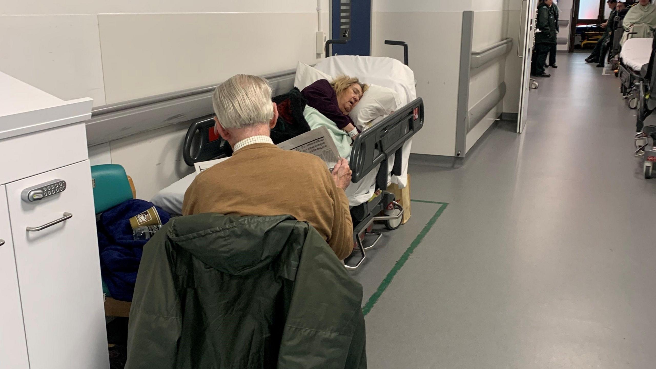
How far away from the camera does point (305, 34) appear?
3.88 m

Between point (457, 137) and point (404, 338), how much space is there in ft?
9.73

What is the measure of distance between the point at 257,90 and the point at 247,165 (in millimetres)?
272

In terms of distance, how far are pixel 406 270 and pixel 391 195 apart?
448 millimetres

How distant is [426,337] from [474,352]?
0.22 meters

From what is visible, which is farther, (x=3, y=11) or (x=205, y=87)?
(x=205, y=87)

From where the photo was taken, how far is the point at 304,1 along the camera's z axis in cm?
380

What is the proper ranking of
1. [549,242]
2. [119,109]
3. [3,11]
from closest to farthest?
[3,11] < [119,109] < [549,242]

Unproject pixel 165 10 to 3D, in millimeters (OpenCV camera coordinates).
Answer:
(-753, -806, 2615)

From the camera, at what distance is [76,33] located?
220cm

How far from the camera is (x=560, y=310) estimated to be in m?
2.68

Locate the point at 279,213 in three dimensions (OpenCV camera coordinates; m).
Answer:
(-0.13, 0.08, 1.52)

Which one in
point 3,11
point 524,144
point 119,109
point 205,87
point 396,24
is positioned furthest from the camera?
point 524,144

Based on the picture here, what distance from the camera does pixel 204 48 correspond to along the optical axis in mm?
2887

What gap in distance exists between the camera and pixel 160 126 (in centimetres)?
263

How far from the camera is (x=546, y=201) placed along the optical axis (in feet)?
13.7

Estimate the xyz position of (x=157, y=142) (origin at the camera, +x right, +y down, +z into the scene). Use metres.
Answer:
(-0.82, -0.20, 2.71)

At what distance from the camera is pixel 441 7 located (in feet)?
15.9

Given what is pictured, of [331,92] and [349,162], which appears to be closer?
[349,162]

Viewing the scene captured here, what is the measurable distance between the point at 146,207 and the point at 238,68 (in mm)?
1221

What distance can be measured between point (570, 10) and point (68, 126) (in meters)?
17.1

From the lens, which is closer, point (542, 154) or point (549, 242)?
point (549, 242)

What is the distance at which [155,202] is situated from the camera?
245 cm
